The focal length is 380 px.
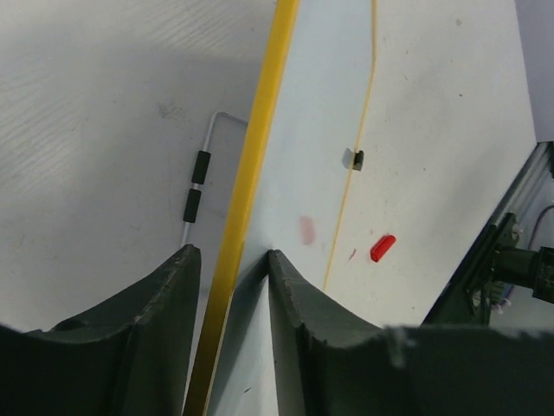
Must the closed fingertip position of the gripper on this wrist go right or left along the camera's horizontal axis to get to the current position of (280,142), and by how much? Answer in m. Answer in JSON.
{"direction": "right", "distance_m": 0.019}

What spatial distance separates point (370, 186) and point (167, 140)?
0.253m

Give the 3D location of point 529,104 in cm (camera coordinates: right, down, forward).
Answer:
(45.7, -18.8, 71.9)

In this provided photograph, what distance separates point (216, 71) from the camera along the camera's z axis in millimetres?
301

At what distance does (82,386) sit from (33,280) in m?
0.223

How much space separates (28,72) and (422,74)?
0.441 metres

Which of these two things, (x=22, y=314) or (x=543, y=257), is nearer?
(x=22, y=314)

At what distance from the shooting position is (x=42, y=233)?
23.0 centimetres

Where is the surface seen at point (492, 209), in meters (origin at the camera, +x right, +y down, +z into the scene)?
(0.367, 0.002, 0.669)

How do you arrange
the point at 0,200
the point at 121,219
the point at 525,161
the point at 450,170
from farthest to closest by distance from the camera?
the point at 525,161, the point at 450,170, the point at 121,219, the point at 0,200

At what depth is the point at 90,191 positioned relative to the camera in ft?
0.810

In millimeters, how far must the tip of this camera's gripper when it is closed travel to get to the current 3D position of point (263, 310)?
27

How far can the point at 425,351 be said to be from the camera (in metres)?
0.033

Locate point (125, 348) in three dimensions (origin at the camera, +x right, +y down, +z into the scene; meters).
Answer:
(-0.027, 0.025, 0.064)

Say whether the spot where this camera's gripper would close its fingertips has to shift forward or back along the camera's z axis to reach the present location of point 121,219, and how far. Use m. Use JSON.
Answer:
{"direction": "forward", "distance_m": 0.115}

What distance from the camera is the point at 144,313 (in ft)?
0.262

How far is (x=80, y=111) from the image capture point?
0.238 metres

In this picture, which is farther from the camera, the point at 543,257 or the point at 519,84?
the point at 519,84

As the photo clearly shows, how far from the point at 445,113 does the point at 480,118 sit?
4.32 inches

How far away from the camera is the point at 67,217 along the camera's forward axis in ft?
0.785

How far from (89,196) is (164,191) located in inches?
2.15

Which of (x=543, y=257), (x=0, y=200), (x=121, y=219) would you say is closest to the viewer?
(x=0, y=200)

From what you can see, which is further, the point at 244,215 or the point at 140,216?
the point at 140,216

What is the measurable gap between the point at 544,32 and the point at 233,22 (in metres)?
0.628

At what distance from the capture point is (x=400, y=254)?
1.642 ft

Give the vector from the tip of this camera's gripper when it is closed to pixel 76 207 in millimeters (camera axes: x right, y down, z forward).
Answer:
(-118, -19, 94)

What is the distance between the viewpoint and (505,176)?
69.0cm
